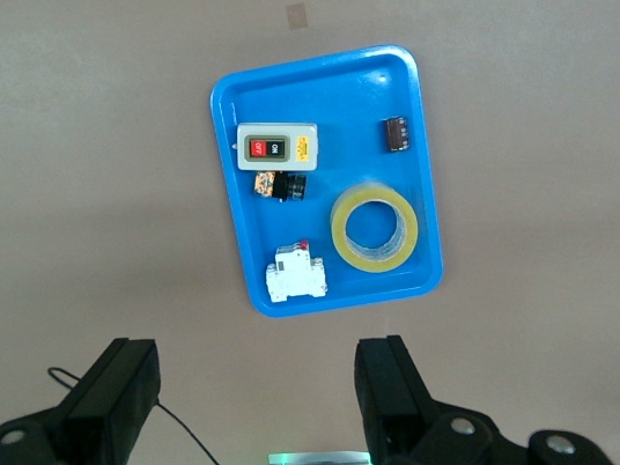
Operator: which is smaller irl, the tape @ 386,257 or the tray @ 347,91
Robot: the tape
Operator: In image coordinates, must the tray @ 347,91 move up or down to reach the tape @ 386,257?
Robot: down
